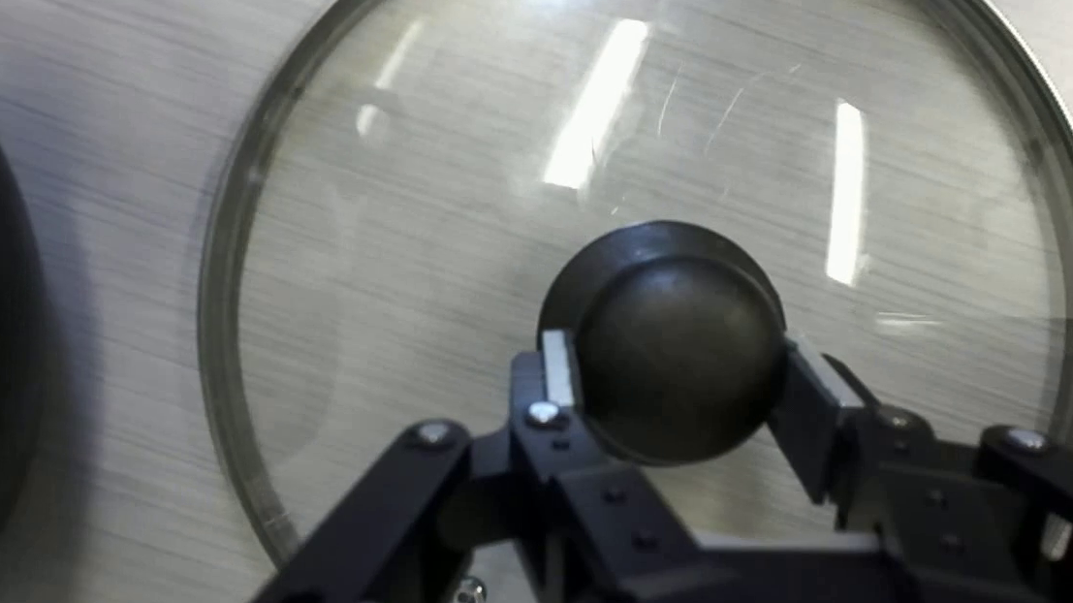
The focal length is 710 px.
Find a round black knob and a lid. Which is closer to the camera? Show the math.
Round black knob: pixel (665, 301), depth ≈ 15.6 cm
Lid: pixel (535, 97), depth ≈ 21.0 cm
Depths: 15.6 < 21.0
Answer: round black knob
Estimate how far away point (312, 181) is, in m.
0.212
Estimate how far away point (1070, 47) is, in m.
0.205
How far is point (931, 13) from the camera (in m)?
0.204
